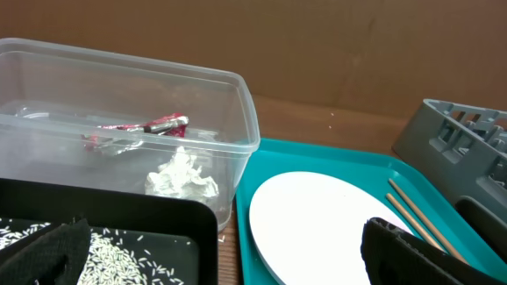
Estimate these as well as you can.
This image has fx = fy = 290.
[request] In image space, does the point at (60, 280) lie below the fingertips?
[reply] yes
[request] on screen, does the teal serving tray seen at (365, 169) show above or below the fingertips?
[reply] above
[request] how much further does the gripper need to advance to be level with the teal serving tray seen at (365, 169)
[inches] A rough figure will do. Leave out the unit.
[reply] 12
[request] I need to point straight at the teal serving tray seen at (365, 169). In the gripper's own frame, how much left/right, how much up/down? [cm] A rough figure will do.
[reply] right 22, down 18
